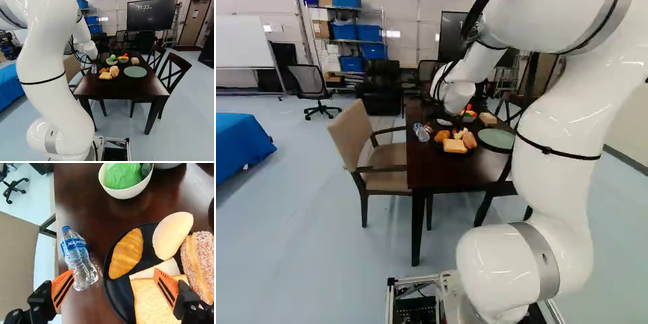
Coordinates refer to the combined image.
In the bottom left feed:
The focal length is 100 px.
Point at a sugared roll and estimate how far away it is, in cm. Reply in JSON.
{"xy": [209, 267], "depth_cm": 16.4}
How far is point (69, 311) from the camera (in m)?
0.264
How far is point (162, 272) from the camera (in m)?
0.155
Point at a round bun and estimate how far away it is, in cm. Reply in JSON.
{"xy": [172, 236], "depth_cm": 20.6}
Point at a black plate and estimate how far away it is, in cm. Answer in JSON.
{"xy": [115, 303], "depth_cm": 23.5}
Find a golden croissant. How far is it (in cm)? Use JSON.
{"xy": [127, 254], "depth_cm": 23.1}
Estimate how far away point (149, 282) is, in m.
0.206
